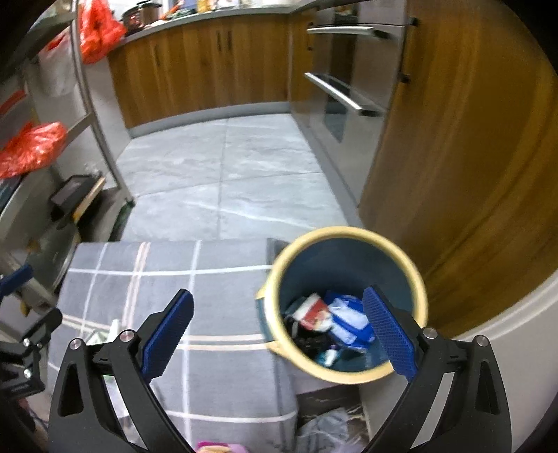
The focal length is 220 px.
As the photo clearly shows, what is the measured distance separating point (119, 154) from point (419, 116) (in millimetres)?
1628

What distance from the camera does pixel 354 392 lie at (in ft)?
1.275

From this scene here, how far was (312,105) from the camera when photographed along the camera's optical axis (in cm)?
86.3

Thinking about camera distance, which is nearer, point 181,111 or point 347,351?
point 347,351

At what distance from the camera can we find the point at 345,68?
0.491m

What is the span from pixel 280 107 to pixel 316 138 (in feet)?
2.057

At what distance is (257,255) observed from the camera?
0.369 metres

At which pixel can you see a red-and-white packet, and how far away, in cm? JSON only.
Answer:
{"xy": [314, 312], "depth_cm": 42.9}

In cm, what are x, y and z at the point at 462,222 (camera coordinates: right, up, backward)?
(28.1, 1.2, -23.9)

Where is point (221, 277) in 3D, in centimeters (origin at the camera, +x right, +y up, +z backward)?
(-9.7, -7.9, -34.3)

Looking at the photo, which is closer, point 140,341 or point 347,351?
point 140,341

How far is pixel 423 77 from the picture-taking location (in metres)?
0.239

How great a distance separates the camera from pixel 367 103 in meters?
0.444

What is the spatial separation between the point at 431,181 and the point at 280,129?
1.070 m

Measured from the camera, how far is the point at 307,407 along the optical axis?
1.217 ft

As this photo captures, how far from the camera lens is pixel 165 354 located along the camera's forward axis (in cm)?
6.8

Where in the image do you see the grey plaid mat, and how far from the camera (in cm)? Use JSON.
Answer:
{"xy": [209, 285], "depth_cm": 33.3}

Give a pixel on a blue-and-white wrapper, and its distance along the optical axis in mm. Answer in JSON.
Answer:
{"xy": [348, 320], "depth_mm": 413}

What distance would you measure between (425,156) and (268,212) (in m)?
0.550

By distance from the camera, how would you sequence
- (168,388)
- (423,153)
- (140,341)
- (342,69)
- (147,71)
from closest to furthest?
1. (140,341)
2. (168,388)
3. (423,153)
4. (342,69)
5. (147,71)
